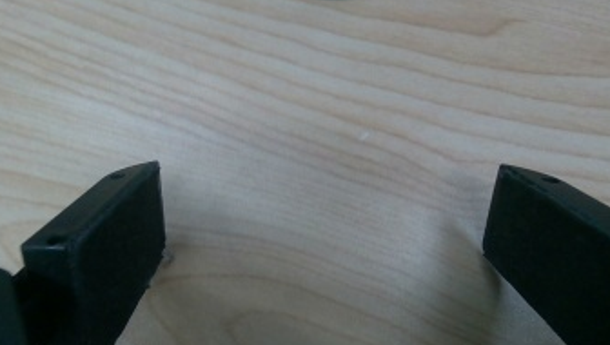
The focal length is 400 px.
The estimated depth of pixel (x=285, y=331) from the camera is 9.2 cm.
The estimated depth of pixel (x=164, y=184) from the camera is 10.8 cm.
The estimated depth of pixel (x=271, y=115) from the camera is 12.0 cm.
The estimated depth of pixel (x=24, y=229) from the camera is 10.0 cm.
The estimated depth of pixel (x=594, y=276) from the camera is 6.5 cm.
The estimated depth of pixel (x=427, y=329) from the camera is 9.3 cm.
